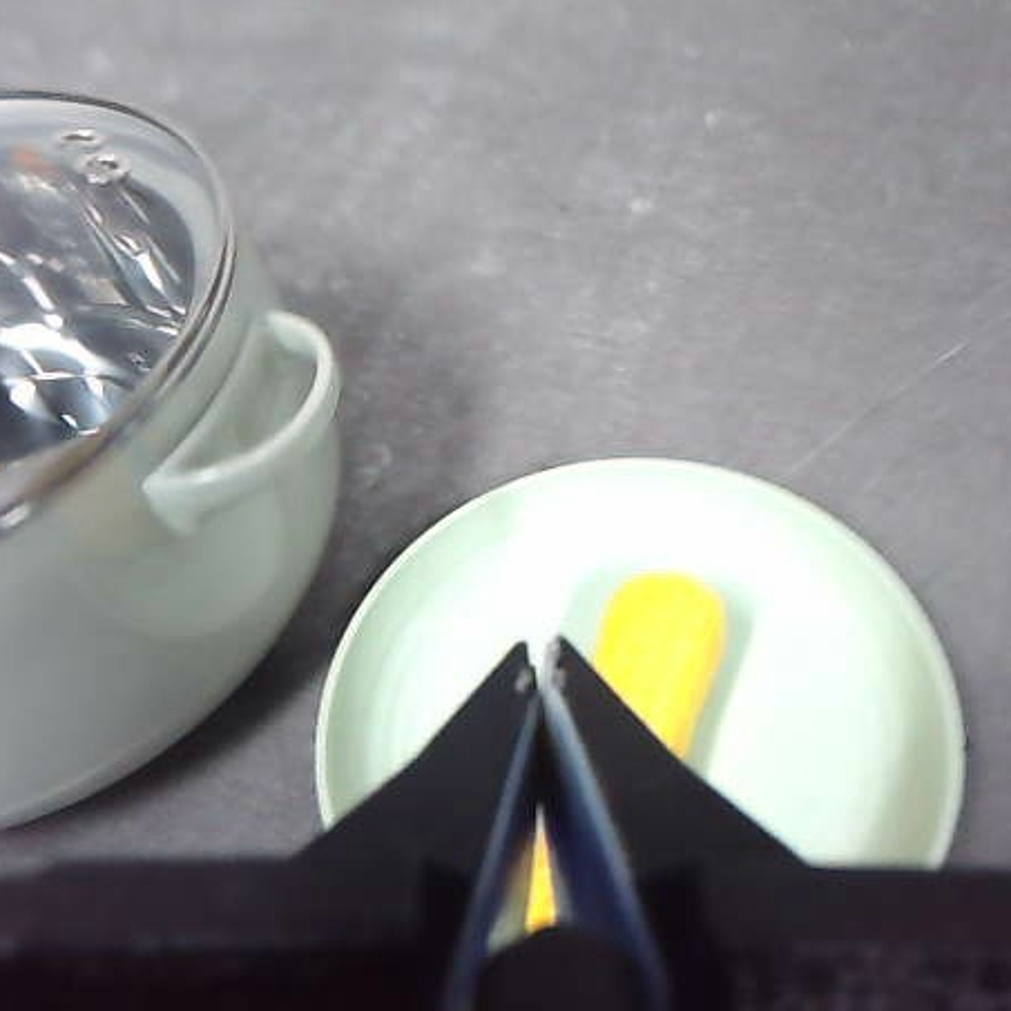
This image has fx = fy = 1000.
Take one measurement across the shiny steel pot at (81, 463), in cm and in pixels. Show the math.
True size ≈ 24.3 cm
Edge pixels: (74, 99), (74, 797)
Size in pixels = 797 - 99 = 698 px
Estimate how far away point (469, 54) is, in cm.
64.4
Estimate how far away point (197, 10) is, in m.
0.72
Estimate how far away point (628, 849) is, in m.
0.08
